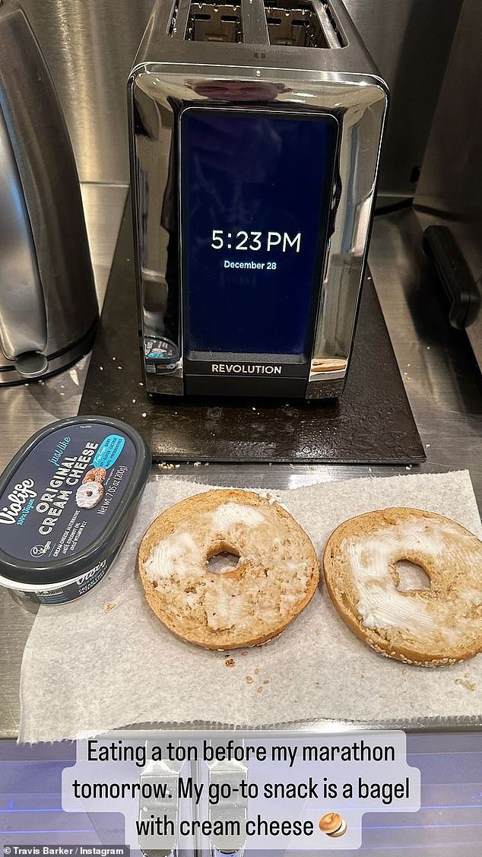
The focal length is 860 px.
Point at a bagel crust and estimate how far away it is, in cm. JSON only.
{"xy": [230, 588], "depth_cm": 49.4}
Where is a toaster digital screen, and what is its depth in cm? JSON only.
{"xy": [252, 227], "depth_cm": 52.4}
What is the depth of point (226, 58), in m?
0.477
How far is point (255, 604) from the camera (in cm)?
48.8
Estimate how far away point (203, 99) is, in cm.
47.3
